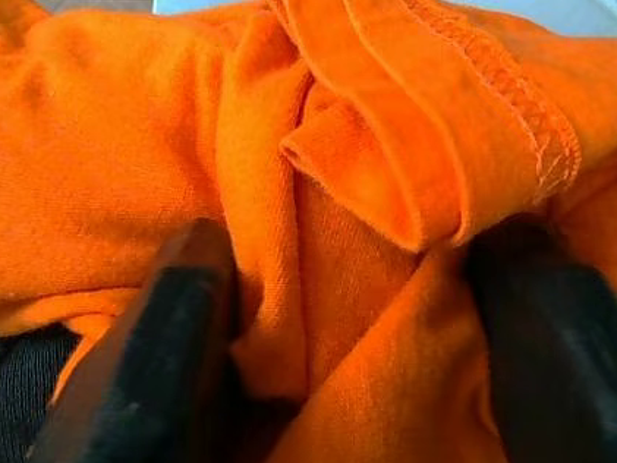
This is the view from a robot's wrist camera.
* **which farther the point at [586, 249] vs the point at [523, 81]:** The point at [586, 249]
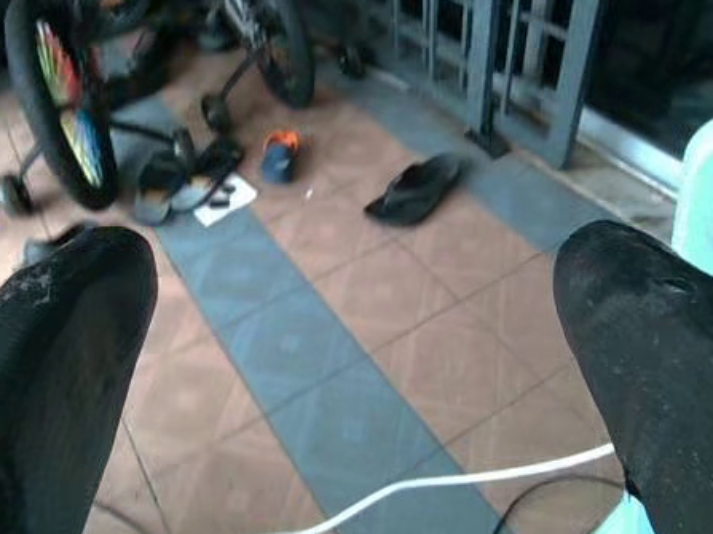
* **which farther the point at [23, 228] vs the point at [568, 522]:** The point at [23, 228]
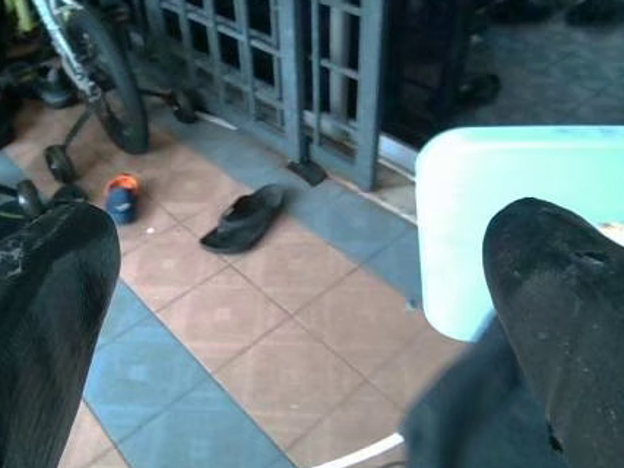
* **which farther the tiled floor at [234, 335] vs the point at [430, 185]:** The tiled floor at [234, 335]
